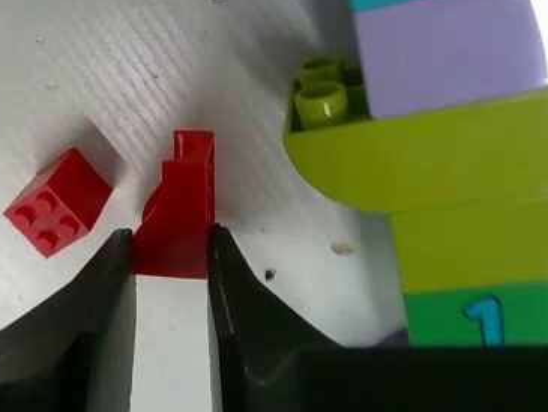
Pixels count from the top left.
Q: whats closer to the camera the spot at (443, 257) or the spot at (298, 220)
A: spot at (443, 257)
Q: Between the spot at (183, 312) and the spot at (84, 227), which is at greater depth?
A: spot at (84, 227)
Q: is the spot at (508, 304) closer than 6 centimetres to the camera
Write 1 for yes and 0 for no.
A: 0
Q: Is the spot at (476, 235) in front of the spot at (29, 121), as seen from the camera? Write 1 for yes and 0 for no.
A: 1
